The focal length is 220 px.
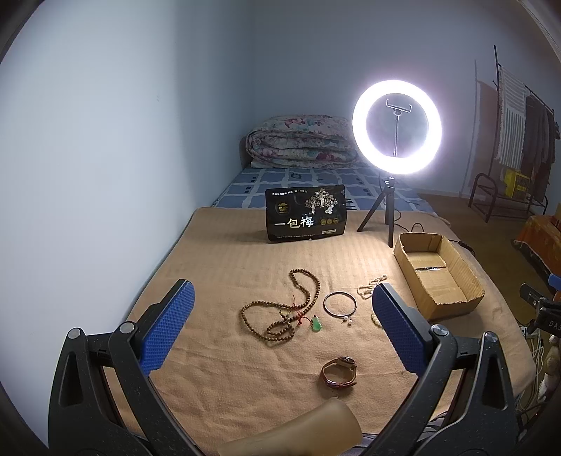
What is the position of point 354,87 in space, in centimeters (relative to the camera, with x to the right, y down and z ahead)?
(59.8, -108.4, 143.9)

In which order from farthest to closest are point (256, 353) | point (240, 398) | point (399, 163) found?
point (399, 163) > point (256, 353) > point (240, 398)

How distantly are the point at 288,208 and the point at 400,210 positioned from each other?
0.52 m

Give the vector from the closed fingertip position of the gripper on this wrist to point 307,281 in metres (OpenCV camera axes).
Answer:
(0.062, 0.106, 0.356)

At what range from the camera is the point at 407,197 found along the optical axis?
941 mm

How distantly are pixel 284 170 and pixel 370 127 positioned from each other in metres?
0.82

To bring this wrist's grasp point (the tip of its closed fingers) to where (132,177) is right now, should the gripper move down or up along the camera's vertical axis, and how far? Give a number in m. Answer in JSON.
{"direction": "up", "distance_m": 0.139}

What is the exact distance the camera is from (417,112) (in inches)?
17.27

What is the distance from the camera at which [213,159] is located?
0.90m

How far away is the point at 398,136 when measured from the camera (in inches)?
19.45

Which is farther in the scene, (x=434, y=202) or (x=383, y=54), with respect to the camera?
(x=434, y=202)

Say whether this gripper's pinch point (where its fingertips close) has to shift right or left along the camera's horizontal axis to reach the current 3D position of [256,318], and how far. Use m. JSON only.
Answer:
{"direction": "left", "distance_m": 0.047}

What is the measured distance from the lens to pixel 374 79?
138.1 centimetres

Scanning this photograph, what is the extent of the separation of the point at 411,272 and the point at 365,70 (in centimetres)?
168.7

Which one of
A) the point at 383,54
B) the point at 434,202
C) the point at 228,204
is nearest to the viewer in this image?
the point at 228,204

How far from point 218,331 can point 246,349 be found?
6.8 centimetres

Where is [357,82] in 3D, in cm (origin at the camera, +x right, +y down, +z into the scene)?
(62.0, -112.0, 141.5)

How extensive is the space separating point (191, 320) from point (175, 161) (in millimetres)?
473

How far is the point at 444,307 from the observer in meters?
0.31

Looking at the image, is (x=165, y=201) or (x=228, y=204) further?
(x=228, y=204)

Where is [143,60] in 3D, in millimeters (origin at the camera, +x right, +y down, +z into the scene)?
(-348, -407, 349)

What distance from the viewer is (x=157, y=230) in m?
0.54

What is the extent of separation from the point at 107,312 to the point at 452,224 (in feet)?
6.66

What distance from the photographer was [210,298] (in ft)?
1.43

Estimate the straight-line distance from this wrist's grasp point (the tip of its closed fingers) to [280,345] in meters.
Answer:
0.28

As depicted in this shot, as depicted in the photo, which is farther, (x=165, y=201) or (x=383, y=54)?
(x=383, y=54)

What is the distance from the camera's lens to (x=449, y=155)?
1.61 m
